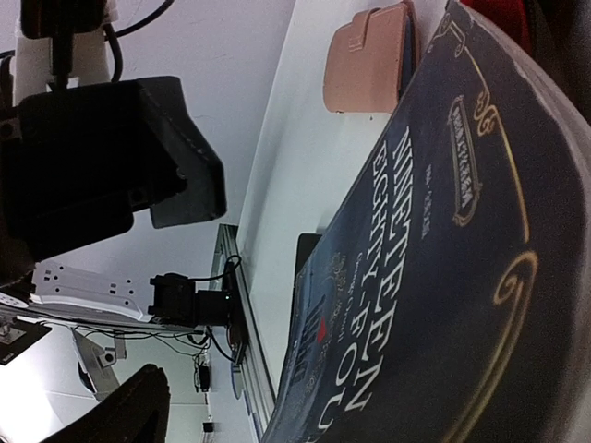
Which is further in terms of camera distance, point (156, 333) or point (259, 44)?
point (156, 333)

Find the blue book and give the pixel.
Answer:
[443, 258]

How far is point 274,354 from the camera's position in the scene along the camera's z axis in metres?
0.37

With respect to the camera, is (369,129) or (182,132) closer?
(182,132)

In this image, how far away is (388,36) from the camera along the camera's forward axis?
171 mm

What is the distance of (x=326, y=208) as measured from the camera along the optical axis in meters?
0.28

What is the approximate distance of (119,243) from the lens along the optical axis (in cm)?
62.5

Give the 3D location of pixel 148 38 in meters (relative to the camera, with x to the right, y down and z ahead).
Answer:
(-0.235, -0.308, 0.436)

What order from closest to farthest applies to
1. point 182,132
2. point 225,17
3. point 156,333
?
point 182,132 → point 225,17 → point 156,333

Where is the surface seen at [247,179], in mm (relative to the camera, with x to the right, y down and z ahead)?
(-81, -83, 612)

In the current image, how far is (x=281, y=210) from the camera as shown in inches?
15.77

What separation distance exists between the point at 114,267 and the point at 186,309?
0.960 feet

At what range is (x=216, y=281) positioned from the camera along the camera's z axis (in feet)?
2.20

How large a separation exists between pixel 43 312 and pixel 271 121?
0.71 m

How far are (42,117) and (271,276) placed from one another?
0.34 meters

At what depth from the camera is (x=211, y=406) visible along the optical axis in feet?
2.55

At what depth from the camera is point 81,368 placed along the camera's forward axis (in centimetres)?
58.0

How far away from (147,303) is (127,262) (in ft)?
0.84
